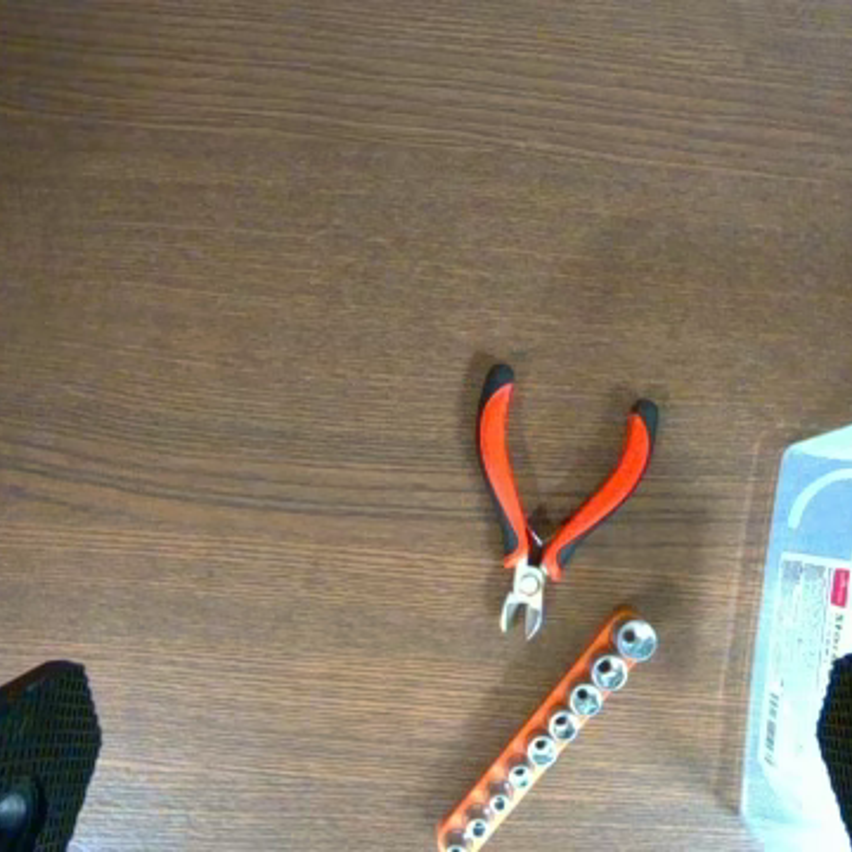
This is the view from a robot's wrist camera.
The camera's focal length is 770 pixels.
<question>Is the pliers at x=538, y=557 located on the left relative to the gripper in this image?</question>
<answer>No</answer>
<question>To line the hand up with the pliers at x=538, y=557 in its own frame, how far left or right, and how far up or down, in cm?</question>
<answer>Right by 3.1 cm, down by 11.4 cm</answer>
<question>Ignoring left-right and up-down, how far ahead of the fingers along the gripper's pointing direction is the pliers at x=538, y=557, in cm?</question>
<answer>About 18.9 cm</answer>
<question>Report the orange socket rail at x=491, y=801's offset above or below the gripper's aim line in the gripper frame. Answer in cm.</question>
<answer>Down by 19.4 cm</answer>
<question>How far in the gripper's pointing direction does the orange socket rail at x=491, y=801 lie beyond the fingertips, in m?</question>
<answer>About 0.137 m</answer>
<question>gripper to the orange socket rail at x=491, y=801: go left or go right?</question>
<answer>Right</answer>
